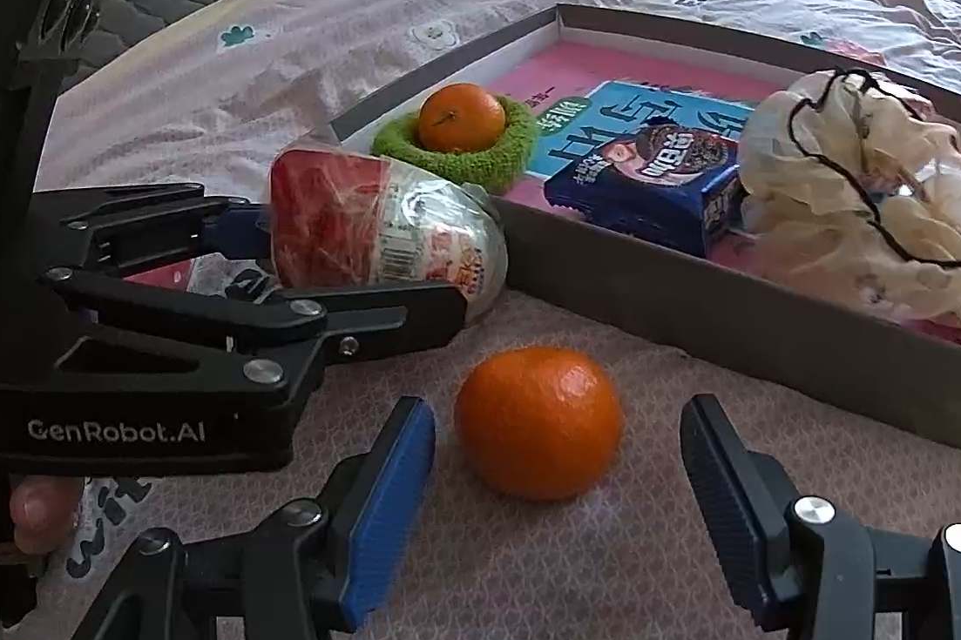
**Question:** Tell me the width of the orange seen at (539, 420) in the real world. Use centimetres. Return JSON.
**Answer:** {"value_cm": 3.9}

